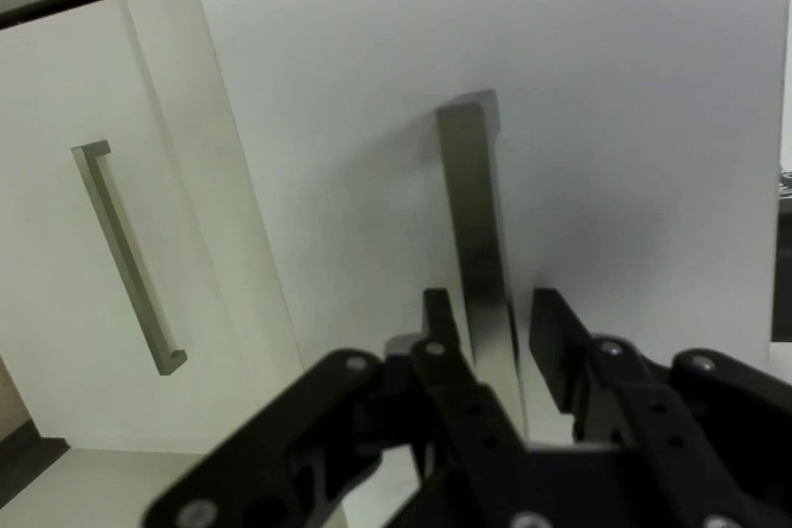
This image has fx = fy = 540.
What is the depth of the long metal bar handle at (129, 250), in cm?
53.6
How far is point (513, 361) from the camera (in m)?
0.15
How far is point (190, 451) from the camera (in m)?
0.66
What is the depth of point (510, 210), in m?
0.16
